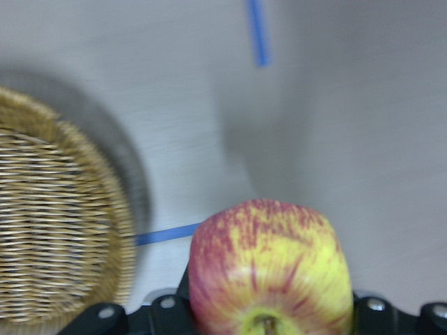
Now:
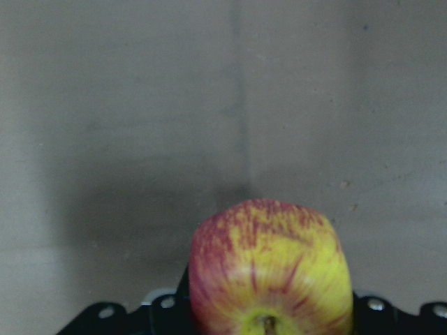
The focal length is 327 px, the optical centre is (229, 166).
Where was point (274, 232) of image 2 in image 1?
moved
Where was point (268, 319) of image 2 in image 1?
moved
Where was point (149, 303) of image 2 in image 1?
on the gripper
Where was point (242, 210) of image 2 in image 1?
moved
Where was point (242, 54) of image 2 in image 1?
out of view
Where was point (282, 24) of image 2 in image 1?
out of view
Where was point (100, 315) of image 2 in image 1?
on the gripper
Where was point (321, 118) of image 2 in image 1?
out of view
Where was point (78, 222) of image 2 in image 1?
out of view
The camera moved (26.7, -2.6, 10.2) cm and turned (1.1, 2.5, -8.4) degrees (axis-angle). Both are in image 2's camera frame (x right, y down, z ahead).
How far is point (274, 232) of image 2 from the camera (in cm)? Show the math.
In image 1: it moved, so can't triangulate
Estimated depth ~ 11.2 cm
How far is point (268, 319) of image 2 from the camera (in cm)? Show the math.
In image 1: it moved, so can't triangulate
Estimated depth ~ 11.1 cm
